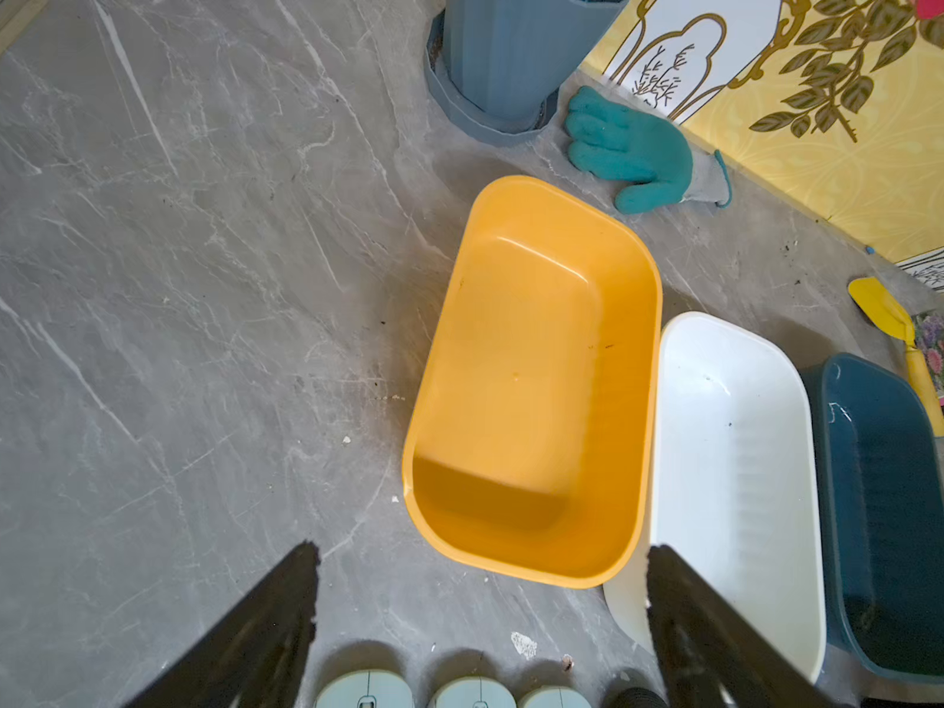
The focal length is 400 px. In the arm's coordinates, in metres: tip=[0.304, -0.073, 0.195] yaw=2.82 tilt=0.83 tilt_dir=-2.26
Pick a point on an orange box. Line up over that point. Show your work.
Orange box: pixel (531, 379)
Where the gripper would land: (375, 505)
Error right in the image ≈ 0.117 m
Error up in the image ≈ 0.088 m
Image right, in the arm's axes = (cos(yaw), sin(yaw)) = (cos(2.82), sin(2.82)) = (-0.949, 0.316)
Image up, in the arm's axes = (-sin(yaw), cos(yaw)) = (-0.316, -0.949)
Move = error right × image right + error up × image up = 0.117 × (-0.949, 0.316) + 0.088 × (-0.316, -0.949) = (-0.139, -0.047) m
New position = tip + move = (0.304, -0.073) + (-0.139, -0.047) = (0.165, -0.120) m
Distance to move = √((-0.139)² + (-0.047)²) = 0.147 m
Lined up before moving (within 0.02 m)? 0.147 ≥ 0.02, so no
